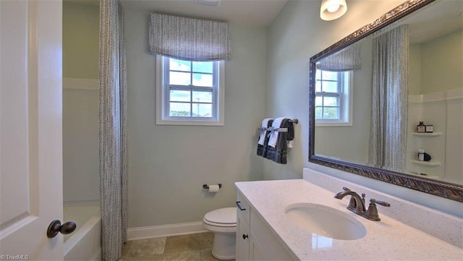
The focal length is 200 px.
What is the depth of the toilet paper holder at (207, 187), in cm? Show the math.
Edges: (202, 186), (221, 186)
Actual size ≈ 22.9 cm
Size in the image = 221 - 202 = 19 px
Depth = focal length * actual size / size in the image = 200 * 22.9 / 19 = 241.1 cm
